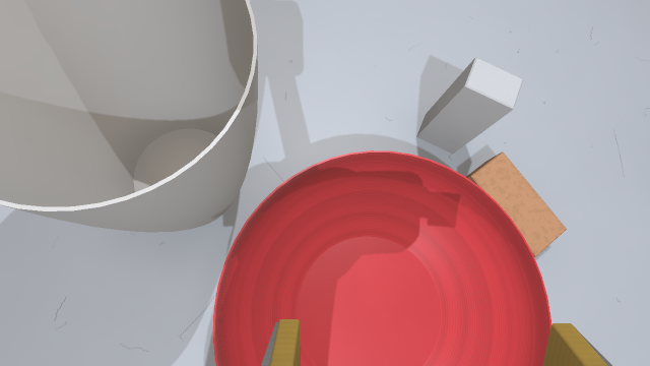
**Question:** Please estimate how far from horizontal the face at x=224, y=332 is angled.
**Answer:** 67°

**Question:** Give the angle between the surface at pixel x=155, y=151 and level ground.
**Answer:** 0°

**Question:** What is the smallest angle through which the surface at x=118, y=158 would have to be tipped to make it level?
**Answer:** 80°

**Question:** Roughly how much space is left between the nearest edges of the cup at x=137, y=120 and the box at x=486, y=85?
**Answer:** 11.2 centimeters

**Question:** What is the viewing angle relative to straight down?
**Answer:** 16°

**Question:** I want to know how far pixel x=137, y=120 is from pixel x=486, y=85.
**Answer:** 19.9 centimeters

